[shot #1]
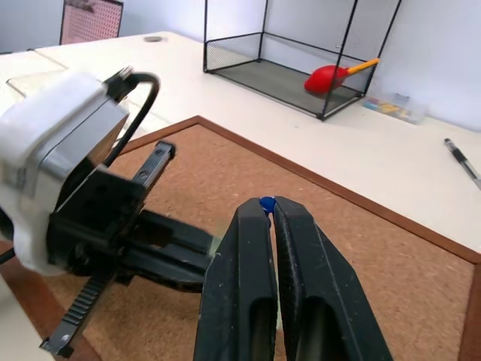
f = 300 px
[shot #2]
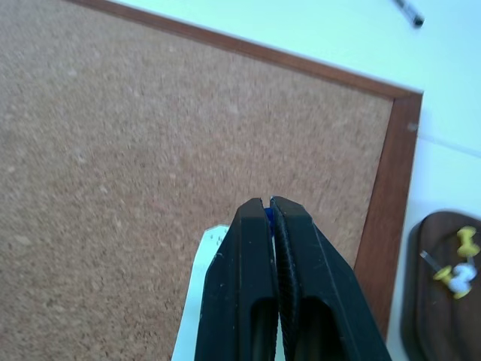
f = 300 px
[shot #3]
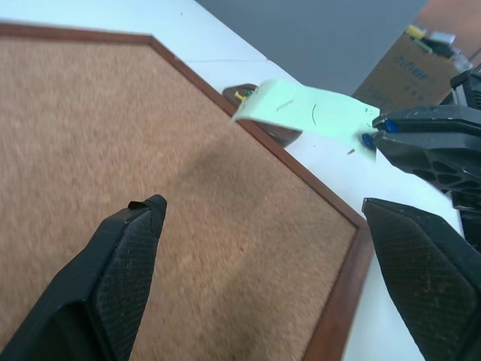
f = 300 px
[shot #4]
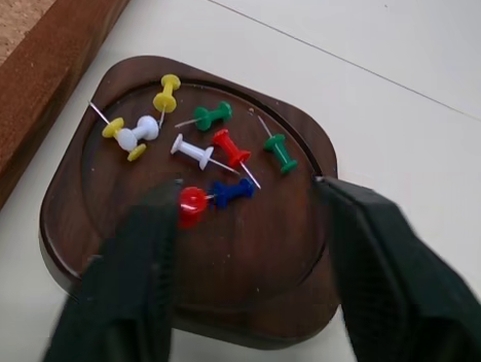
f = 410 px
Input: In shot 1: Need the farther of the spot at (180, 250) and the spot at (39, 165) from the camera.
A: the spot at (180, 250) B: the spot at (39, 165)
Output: A
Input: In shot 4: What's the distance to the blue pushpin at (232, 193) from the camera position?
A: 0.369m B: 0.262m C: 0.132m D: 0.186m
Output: C
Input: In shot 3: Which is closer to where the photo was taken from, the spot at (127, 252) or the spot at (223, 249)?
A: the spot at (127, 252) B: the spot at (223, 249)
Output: A
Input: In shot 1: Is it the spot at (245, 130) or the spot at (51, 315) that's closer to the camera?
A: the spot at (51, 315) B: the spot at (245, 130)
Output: A
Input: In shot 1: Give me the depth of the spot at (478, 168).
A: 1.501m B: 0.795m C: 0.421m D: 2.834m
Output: C
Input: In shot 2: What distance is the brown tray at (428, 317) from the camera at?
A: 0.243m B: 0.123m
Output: B
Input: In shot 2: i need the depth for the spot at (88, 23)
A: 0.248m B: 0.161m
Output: A
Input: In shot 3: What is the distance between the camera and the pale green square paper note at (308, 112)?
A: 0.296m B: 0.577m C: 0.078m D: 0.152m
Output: D
